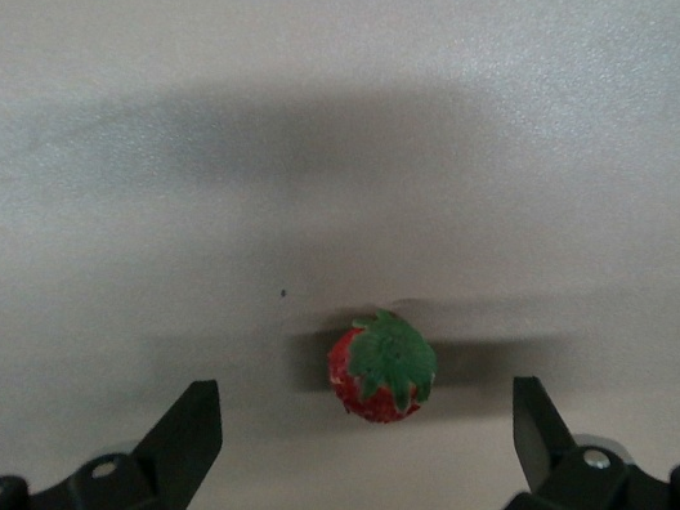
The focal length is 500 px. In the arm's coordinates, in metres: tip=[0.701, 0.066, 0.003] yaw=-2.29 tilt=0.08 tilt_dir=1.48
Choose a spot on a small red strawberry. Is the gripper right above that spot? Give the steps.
Small red strawberry: pixel (380, 363)
Where the gripper would land: (367, 385)
Gap right in the image: about 0.005 m
Gap up in the image: about 0.014 m
Image right, in the arm's axes = (cos(yaw), sin(yaw)) = (cos(-2.29), sin(-2.29)) = (-0.659, -0.752)
Image up, in the arm's axes = (-sin(yaw), cos(yaw)) = (0.752, -0.659)
Move = gap right * image right + gap up * image up = 0.005 * (-0.659, -0.752) + 0.014 * (0.752, -0.659) = (0.007, -0.013) m
Goal = tip + move = (0.701, 0.066) + (0.007, -0.013) = (0.708, 0.053) m
Distance to move = sqrt(0.007^2 + (-0.013)^2) = 0.015 m
Lined up (within 0.02 m)? 0.015 < 0.02, so yes
